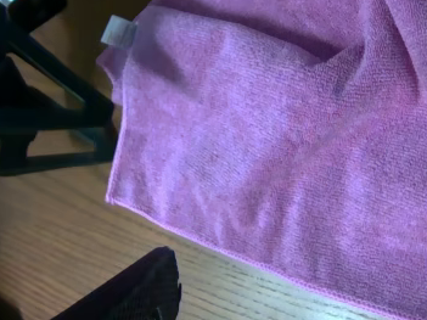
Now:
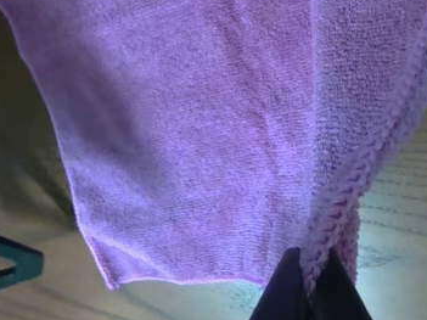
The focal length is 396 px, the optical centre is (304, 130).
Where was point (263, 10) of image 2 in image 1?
out of view
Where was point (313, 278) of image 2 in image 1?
on the gripper
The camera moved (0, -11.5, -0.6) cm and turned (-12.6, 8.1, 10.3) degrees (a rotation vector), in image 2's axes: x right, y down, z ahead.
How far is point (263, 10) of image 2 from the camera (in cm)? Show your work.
In image 1: out of view, so can't triangulate
Estimated depth ≈ 20.4 cm
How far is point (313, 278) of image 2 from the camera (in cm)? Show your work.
In image 1: it moves with the camera, so can't triangulate
Estimated depth ≈ 7.7 cm
